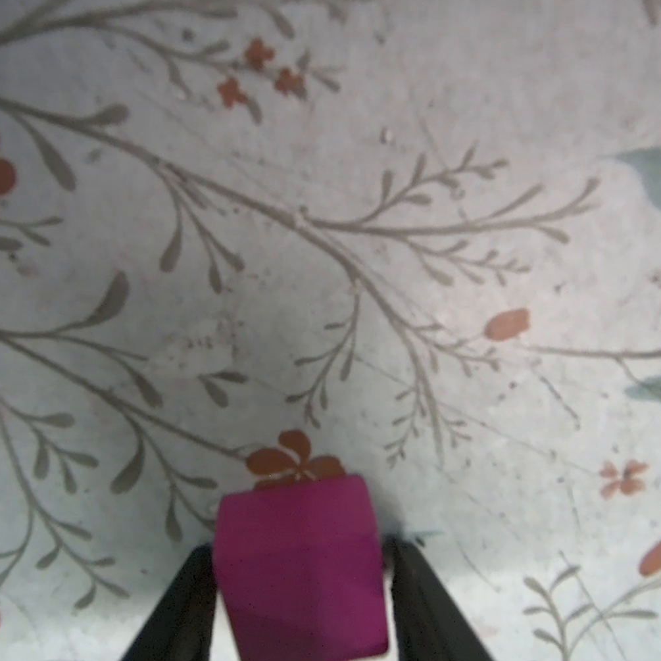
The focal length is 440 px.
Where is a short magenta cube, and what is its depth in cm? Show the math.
Pixel: (298, 567)
Edges: (219, 587), (382, 563)
Size in pixels = sqrt((382 - 219)**2 + (587 - 563)**2) = 165 px
Physical size ~ 2.9 cm
Distance = focal length * physical size / size in pixels = 440 * 2.9 / 165 = 7.7 cm
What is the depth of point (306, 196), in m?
0.07
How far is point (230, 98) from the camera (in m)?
0.06
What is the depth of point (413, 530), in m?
0.09
